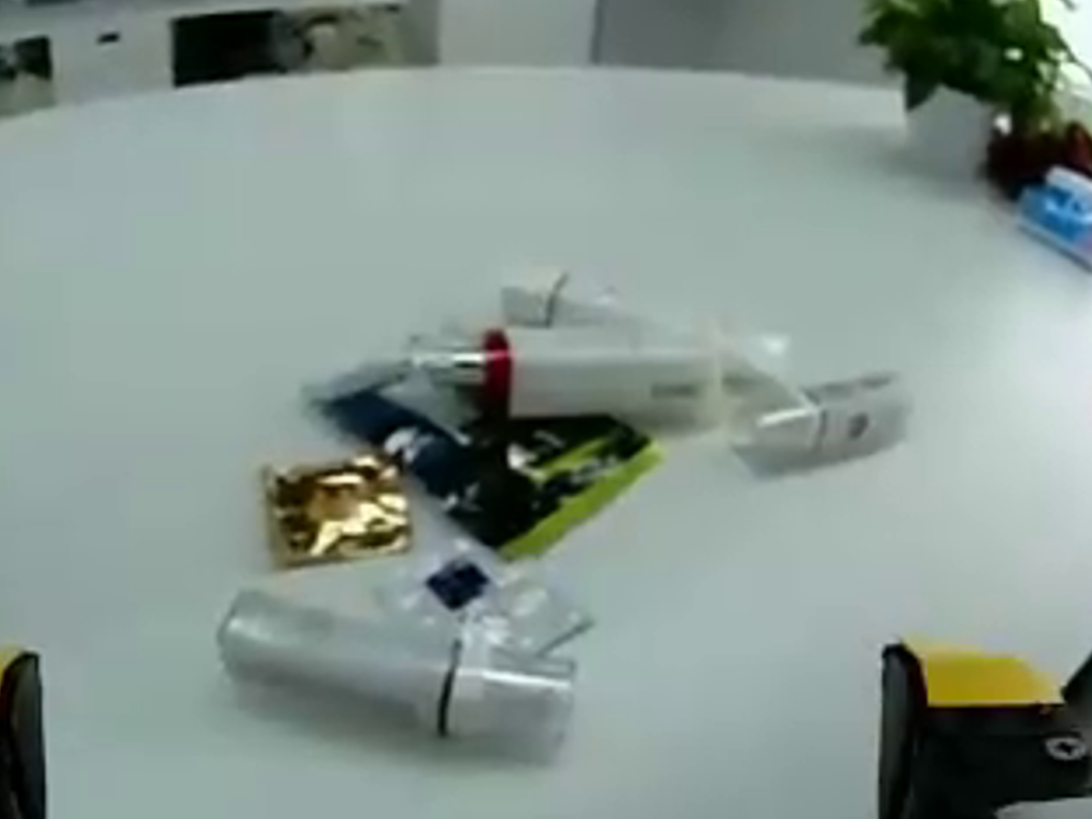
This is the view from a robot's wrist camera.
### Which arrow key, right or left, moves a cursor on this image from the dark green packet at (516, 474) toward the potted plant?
right

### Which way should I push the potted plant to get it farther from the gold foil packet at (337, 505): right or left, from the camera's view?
right

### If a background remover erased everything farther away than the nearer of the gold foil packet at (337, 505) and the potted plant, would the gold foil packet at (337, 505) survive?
yes

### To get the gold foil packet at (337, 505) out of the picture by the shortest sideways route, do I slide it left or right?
left

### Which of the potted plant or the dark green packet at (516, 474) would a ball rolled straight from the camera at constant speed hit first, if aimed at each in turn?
the dark green packet

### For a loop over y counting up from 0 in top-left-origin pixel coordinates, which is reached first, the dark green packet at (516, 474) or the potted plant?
the potted plant

